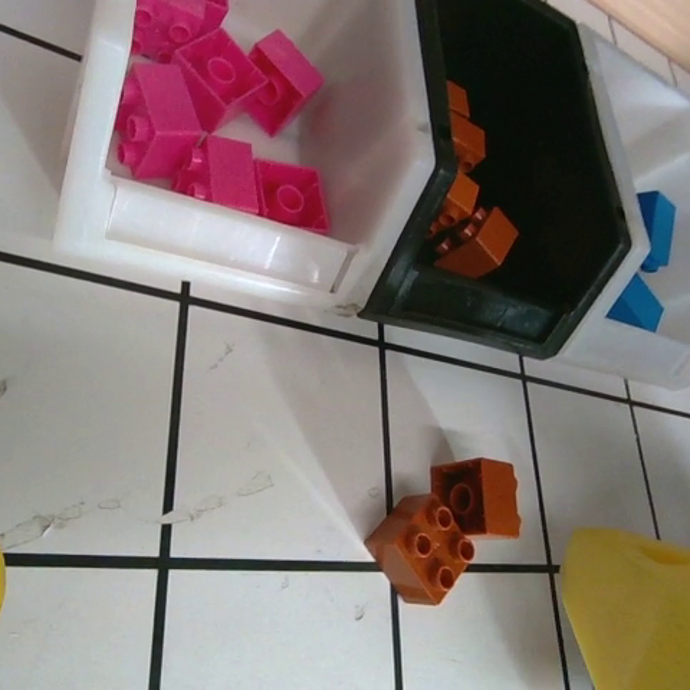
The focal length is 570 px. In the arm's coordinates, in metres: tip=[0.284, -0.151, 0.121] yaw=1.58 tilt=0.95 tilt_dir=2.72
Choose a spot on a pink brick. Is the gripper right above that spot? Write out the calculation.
Pink brick: at (157, 125)
Where the gripper would land: (104, 563)
Offset right in the image: about -0.007 m (measured parallel to the ground, though from here the point appears right of the landing spot)
Offset up in the image: about 0.151 m
Image right, in the arm's axes = (cos(yaw), sin(yaw)) = (cos(1.58), sin(1.58)) = (-0.009, 1.000)
Image up, in the arm's axes = (-sin(yaw), cos(yaw)) = (-1.000, -0.009)
Move = offset right * image right + offset up * image up = -0.007 * (-0.009, 1.000) + 0.151 * (-1.000, -0.009) = (-0.151, -0.008) m
Goal = tip + move = (0.284, -0.151) + (-0.151, -0.008) = (0.133, -0.159) m
Distance to move = sqrt((-0.151)^2 + (-0.008)^2) = 0.151 m
Lined up (within 0.02 m)? 0.151 >= 0.02, so no
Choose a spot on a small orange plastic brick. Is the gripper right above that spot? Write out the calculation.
Small orange plastic brick: at (420, 546)
Where the gripper would land: (104, 563)
Offset right in the image: about 0.117 m
Offset up in the image: about 0.007 m
Image right, in the arm's axes = (cos(yaw), sin(yaw)) = (cos(1.58), sin(1.58)) = (-0.009, 1.000)
Image up, in the arm's axes = (-sin(yaw), cos(yaw)) = (-1.000, -0.009)
Move = offset right * image right + offset up * image up = 0.117 * (-0.009, 1.000) + 0.007 * (-1.000, -0.009) = (-0.008, 0.117) m
Goal = tip + move = (0.284, -0.151) + (-0.008, 0.117) = (0.276, -0.034) m
Distance to move = sqrt((-0.008)^2 + 0.117^2) = 0.117 m
Lined up (within 0.02 m)? 0.117 >= 0.02, so no
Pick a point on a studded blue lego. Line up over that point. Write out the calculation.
Studded blue lego: at (659, 214)
Where the gripper would land: (104, 563)
Offset right in the image: about 0.289 m
Offset up in the image: about 0.194 m
Image right, in the arm's axes = (cos(yaw), sin(yaw)) = (cos(1.58), sin(1.58)) = (-0.009, 1.000)
Image up, in the arm's axes = (-sin(yaw), cos(yaw)) = (-1.000, -0.009)
Move = offset right * image right + offset up * image up = 0.289 * (-0.009, 1.000) + 0.194 * (-1.000, -0.009) = (-0.197, 0.287) m
Goal = tip + move = (0.284, -0.151) + (-0.197, 0.287) = (0.087, 0.136) m
Distance to move = sqrt((-0.197)^2 + 0.287^2) = 0.348 m
Lined up already (within 0.02 m)? 0.348 >= 0.02, so no
